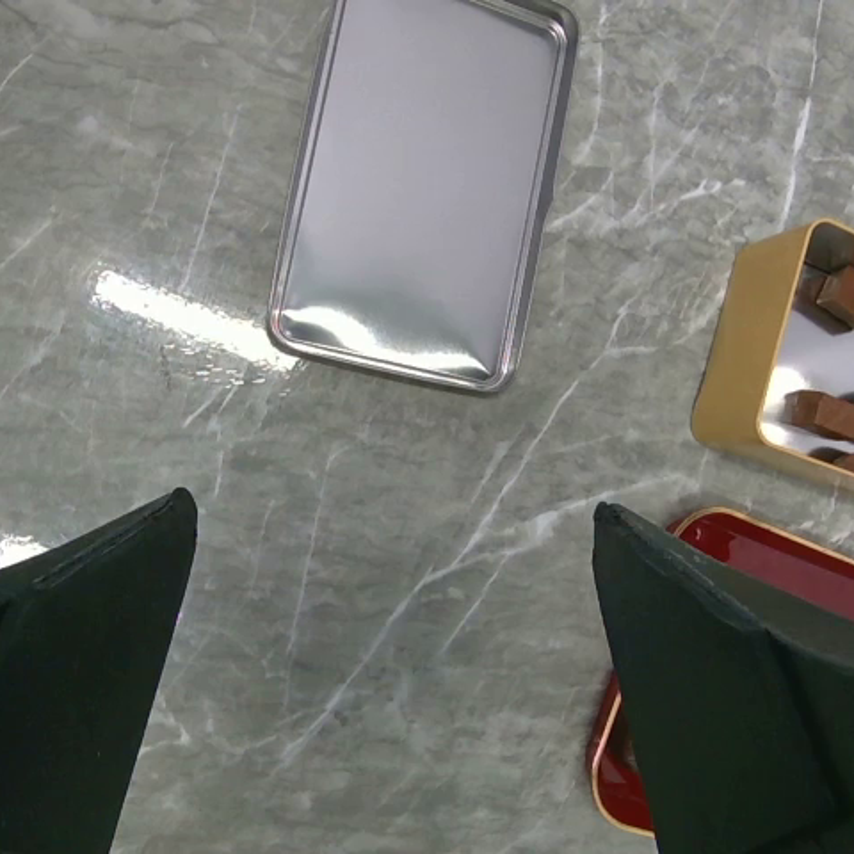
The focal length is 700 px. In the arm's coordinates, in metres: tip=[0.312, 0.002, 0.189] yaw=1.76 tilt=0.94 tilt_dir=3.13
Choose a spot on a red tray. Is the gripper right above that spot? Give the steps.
Red tray: at (826, 579)
Spot straight below the gripper: (304, 480)
Error right in the picture ≈ 0.294 m
Error up in the picture ≈ -0.055 m
Picture right, in the arm's axes = (cos(yaw), sin(yaw)) = (cos(1.76), sin(1.76)) = (-0.188, 0.982)
Picture up, in the arm's axes = (-sin(yaw), cos(yaw)) = (-0.982, -0.188)
Move = error right · picture right + error up · picture up = 0.294 · (-0.188, 0.982) + (-0.055) · (-0.982, -0.188) = (-0.001, 0.299) m
Goal = tip + move = (0.312, 0.002) + (-0.001, 0.299) = (0.311, 0.301) m
Distance to move = √((-0.001)² + 0.299²) = 0.299 m
Lined up (within 0.02 m)? 0.299 ≥ 0.02, so no
